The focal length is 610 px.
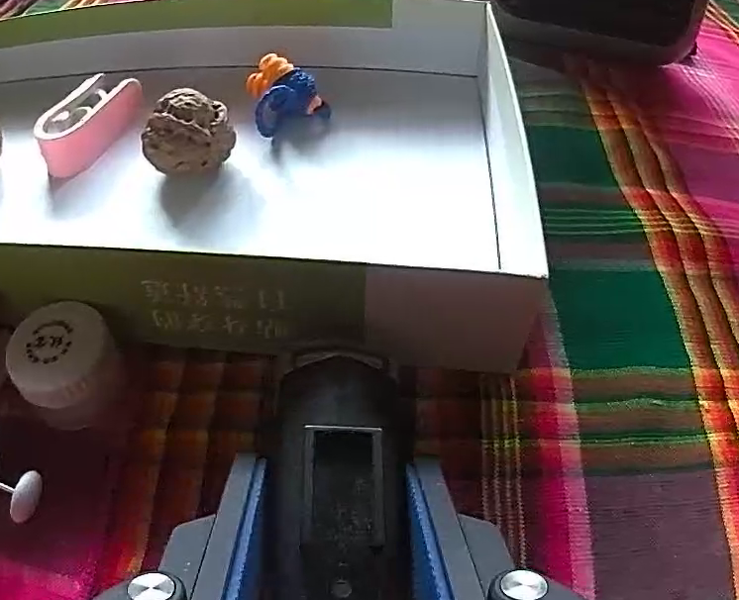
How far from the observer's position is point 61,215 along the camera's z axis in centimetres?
18.1

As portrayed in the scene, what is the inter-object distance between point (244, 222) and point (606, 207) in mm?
117

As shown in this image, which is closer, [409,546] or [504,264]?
[409,546]

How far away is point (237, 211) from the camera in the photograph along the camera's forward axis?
0.596ft

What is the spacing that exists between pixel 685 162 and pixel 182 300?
190mm

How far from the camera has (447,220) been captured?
7.10 inches

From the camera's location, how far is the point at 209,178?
192mm

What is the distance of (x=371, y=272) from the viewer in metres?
0.122

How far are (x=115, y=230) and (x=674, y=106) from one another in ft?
0.764

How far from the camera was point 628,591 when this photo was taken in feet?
0.365

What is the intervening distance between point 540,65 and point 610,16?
42 millimetres

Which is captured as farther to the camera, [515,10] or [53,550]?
[515,10]

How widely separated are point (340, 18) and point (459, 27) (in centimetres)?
4.7

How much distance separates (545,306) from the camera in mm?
161

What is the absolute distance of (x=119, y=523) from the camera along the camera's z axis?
0.119 meters

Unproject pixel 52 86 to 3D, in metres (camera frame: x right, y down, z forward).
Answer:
(-0.142, -0.098, 0.238)

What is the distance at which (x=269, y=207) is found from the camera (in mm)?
183

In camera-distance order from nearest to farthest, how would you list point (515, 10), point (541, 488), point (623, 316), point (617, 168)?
1. point (541, 488)
2. point (623, 316)
3. point (617, 168)
4. point (515, 10)

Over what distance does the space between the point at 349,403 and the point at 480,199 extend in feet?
0.313

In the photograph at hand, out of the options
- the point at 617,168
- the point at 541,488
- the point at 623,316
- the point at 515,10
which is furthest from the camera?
the point at 515,10

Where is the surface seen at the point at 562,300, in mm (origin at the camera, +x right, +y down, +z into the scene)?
(53, 0, 163)

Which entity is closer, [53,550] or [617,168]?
[53,550]

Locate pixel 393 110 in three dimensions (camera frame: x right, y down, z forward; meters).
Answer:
(0.010, -0.070, 0.218)
